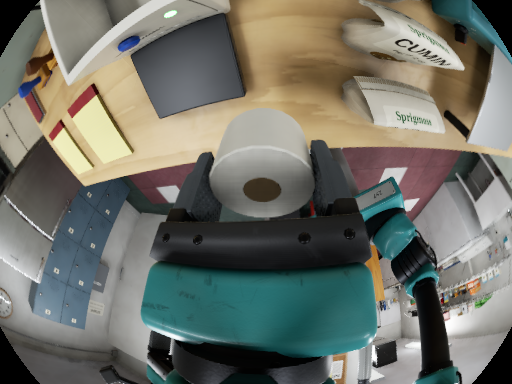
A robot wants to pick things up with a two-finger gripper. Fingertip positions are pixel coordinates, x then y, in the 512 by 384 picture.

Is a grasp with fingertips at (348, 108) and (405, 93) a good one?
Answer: No

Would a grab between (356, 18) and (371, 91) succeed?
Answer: No

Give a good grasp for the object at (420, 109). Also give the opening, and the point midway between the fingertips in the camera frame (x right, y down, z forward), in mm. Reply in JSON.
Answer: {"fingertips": [[408, 133], [415, 73]], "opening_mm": 71, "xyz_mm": [159, -88, 109]}

